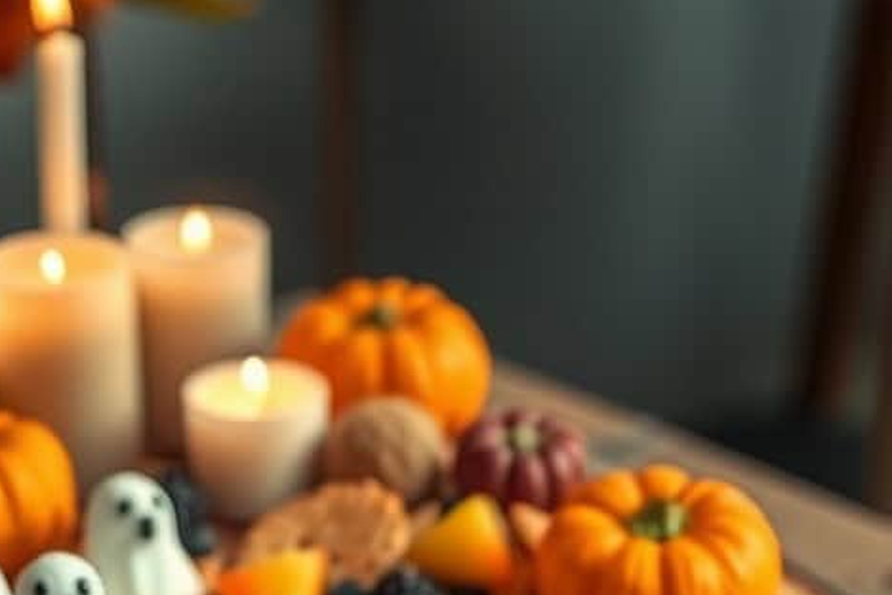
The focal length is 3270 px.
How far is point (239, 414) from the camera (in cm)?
96.8
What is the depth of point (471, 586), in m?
0.923
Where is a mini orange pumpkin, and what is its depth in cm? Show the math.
Pixel: (658, 565)
Opposite edges: (534, 563), (780, 565)
Apparent span = sqrt((780 - 534)^2 + (565 - 563)^2) = 246 px
Actual span ≈ 6.6 cm
Distance from the camera = focal length * actual span / apparent span = 3270 * 6.6 / 246 = 87.7 cm
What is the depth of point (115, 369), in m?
0.993
